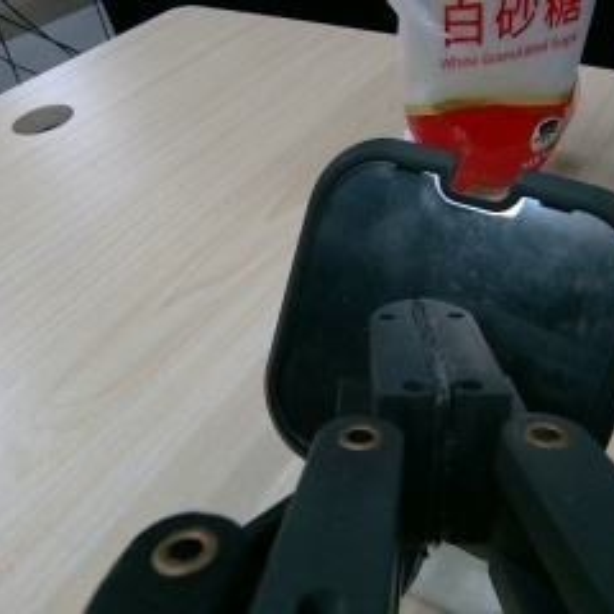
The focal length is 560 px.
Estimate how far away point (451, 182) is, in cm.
11.9
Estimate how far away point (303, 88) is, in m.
0.444
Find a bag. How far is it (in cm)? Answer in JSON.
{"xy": [497, 65], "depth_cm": 27.3}
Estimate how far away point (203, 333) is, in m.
0.277
